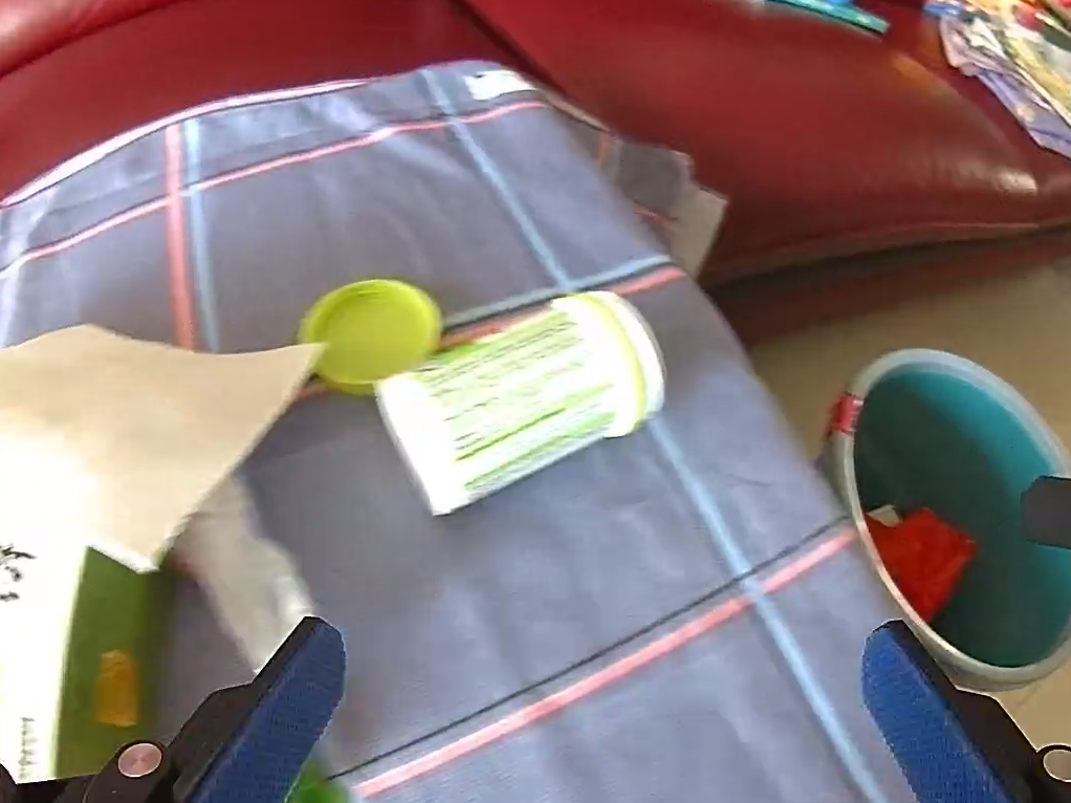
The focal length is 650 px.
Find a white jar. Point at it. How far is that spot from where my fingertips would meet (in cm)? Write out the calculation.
Where the fingertips would meet: at (598, 619), depth ≈ 13.1 cm
White jar: at (524, 399), depth ≈ 20.3 cm
Ahead = object depth − fingertip depth = 20.3 − 13.1 = 7.2 cm
Right of the fingertips ≈ -2.3 cm
Down from the fingertips ≈ -5.1 cm
Distance = √(ahead² + right² + down²) = √(7.2² + (-2.3)² + (-5.1)²) = 9.1 cm
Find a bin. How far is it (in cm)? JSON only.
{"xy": [1037, 609], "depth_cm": 37.7}
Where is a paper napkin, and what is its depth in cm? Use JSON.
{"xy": [94, 410], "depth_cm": 16.6}
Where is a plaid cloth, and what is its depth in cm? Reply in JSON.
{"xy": [576, 714], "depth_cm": 20.2}
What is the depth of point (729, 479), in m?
0.259
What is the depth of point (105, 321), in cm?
23.8
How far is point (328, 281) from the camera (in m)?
0.271
